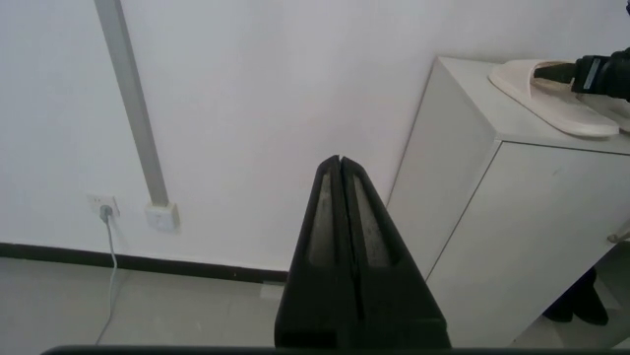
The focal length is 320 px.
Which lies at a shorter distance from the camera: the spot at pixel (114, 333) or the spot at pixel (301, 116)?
The spot at pixel (301, 116).
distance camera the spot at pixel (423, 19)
21.2in.
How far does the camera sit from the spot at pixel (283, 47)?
22.7in.
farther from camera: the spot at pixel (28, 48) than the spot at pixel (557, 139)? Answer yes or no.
Yes.
